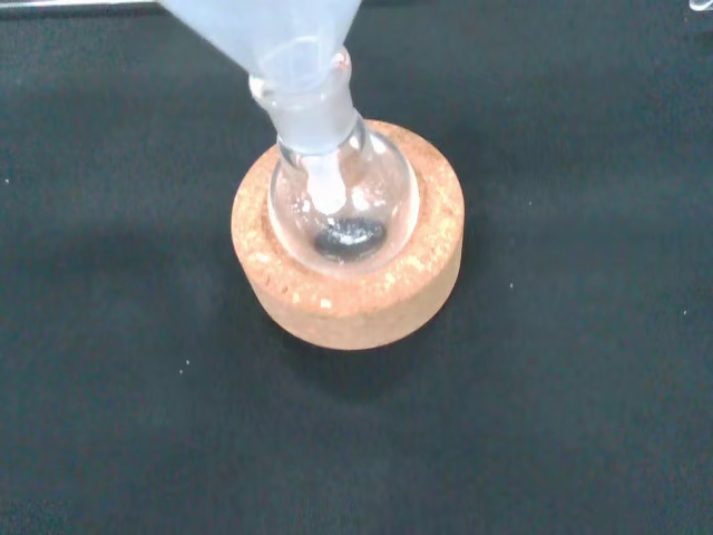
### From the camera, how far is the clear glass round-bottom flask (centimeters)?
21.6 cm from the camera.

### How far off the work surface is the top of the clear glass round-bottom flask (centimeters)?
It reaches 9.1 cm.

